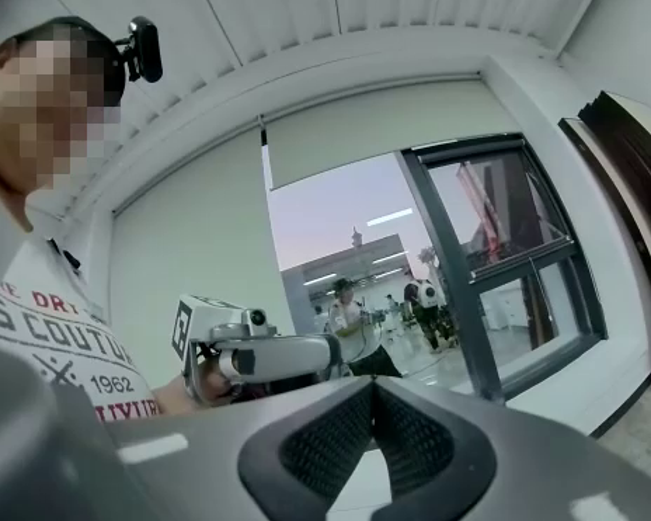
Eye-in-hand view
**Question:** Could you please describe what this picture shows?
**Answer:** A person in a white printed T-shirt with a camera mounted on their head holds a handheld device beside a window with pale blinds, while dark gripper fingers appear in the foreground.

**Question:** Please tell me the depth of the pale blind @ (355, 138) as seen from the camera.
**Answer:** 1200 millimeters.

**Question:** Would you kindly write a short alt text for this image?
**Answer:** A person with a head-mounted camera holds a device near a window, seen from a gripper's camera.

